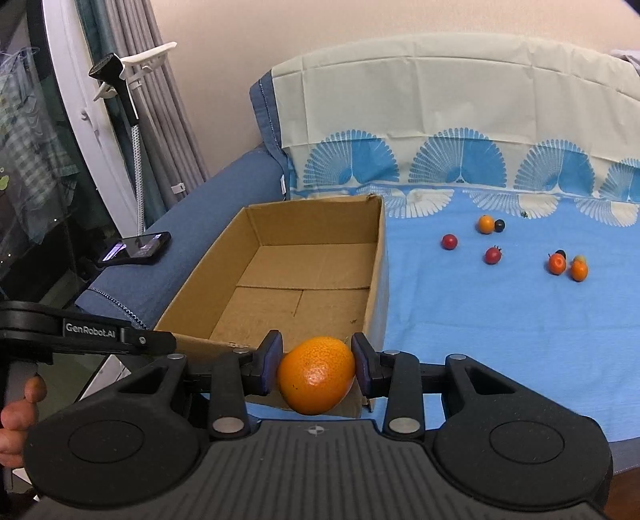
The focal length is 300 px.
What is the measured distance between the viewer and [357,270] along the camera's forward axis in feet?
1.757

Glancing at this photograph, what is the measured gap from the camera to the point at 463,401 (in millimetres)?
64

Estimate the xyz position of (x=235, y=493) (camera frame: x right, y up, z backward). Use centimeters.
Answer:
(-1.3, -3.7, -3.8)

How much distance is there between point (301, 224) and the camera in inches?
23.73

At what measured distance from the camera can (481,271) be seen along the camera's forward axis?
496 millimetres

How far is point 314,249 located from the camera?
0.612 metres

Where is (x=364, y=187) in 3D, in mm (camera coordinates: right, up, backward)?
(132, 224, -808)

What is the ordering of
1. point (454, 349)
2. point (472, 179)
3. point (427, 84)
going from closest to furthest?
point (454, 349) → point (427, 84) → point (472, 179)

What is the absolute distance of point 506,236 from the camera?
546 millimetres

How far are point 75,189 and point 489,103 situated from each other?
6.574 ft

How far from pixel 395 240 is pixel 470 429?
600 mm

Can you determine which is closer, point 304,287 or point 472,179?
point 304,287

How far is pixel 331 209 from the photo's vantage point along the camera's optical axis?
562 millimetres

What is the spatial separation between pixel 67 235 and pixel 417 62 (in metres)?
1.942

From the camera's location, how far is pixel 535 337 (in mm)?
358

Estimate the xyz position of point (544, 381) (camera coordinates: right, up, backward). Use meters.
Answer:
(0.312, -0.155, -0.301)

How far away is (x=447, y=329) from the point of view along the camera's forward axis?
424 millimetres

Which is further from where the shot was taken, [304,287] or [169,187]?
[169,187]

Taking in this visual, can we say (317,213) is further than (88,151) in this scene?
No

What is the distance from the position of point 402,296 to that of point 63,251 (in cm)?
194.4

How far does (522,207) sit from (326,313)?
554 mm

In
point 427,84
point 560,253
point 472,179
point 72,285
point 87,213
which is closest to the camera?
point 560,253

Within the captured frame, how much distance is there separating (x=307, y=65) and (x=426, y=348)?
76.1cm
